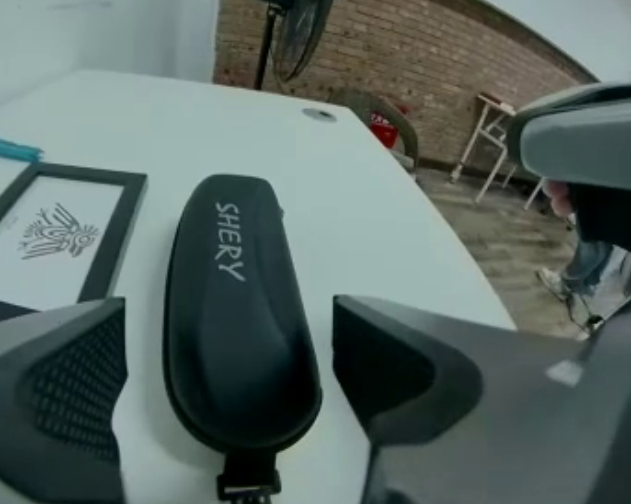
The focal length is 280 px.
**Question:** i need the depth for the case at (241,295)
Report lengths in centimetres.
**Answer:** The camera is 11.6cm from the case at (241,295).

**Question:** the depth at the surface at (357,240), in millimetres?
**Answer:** 242mm, roughly.

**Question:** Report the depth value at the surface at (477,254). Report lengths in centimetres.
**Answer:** About 175.1cm.

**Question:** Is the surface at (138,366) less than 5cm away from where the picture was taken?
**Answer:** no

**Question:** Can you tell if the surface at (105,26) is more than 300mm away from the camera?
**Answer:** yes

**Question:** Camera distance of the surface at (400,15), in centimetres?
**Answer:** About 143.4cm from the camera.

